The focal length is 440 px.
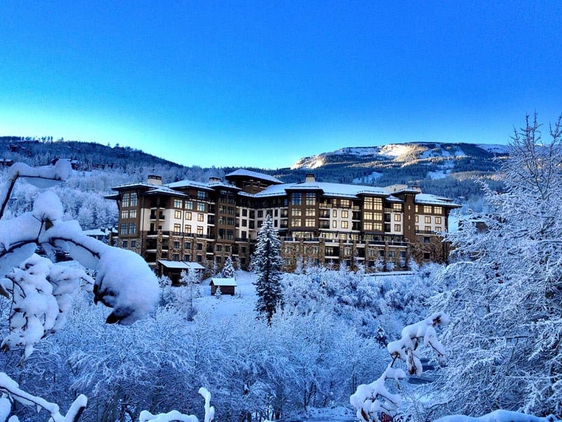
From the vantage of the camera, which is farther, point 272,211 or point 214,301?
point 272,211

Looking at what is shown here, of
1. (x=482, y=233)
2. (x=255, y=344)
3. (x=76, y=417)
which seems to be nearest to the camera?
(x=76, y=417)

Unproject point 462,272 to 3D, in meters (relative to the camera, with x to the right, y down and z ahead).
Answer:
(6.14, 2.09, 14.98)

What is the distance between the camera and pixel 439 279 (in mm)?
15553

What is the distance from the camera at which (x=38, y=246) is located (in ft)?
4.21

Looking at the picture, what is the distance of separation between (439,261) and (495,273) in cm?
6156

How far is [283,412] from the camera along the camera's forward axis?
30921mm

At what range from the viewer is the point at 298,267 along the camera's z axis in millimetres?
64888

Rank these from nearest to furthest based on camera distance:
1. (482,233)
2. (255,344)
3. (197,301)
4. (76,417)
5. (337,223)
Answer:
(76,417) < (482,233) < (255,344) < (197,301) < (337,223)

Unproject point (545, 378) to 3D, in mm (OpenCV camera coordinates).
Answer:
(6734, 4249, 11254)

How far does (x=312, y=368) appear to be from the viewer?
3089 centimetres

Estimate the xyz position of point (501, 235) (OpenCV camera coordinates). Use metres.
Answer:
(7.46, 0.82, 14.99)

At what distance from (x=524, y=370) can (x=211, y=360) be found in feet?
52.6

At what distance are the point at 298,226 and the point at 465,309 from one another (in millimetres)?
55605

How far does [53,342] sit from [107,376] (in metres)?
4.07

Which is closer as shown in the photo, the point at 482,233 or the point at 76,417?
the point at 76,417

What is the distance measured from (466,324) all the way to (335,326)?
2657 centimetres

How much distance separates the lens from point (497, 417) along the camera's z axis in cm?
182

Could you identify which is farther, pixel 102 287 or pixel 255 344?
pixel 255 344

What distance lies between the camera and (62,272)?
206 cm

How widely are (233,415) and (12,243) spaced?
2573cm

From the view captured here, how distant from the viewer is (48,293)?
184cm

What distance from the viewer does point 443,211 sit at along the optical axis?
77.2 meters
